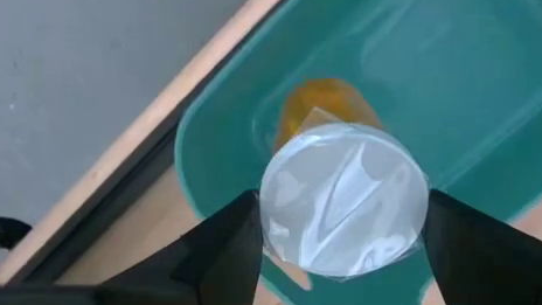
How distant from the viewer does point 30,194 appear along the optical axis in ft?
4.00

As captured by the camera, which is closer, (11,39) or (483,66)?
(483,66)

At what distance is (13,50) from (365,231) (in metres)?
1.28

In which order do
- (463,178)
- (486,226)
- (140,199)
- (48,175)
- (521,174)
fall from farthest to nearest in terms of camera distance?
1. (48,175)
2. (140,199)
3. (463,178)
4. (521,174)
5. (486,226)

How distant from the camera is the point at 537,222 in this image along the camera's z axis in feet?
0.72

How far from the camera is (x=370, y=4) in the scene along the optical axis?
0.640 feet

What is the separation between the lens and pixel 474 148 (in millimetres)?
211

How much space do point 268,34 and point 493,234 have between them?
0.10 m

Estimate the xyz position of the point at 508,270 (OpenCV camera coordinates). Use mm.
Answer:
(42, 21, 63)

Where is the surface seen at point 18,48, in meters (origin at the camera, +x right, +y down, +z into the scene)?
(-0.695, -0.289, 1.107)

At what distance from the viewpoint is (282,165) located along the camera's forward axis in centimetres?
9.6

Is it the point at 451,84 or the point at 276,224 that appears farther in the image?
the point at 451,84

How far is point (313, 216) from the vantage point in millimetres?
100

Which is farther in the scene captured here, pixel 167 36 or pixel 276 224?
pixel 167 36

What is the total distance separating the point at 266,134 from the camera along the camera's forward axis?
0.22 metres

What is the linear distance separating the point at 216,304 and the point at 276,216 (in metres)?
0.04

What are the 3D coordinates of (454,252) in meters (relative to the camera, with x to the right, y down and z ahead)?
(0.042, 0.023, 0.082)

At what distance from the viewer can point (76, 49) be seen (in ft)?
3.57

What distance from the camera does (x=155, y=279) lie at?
0.06 meters

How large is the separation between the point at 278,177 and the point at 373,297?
12.6cm

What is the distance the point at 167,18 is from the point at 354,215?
1052 mm

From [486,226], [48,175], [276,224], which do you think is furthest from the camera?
[48,175]

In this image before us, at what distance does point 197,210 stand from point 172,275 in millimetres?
91
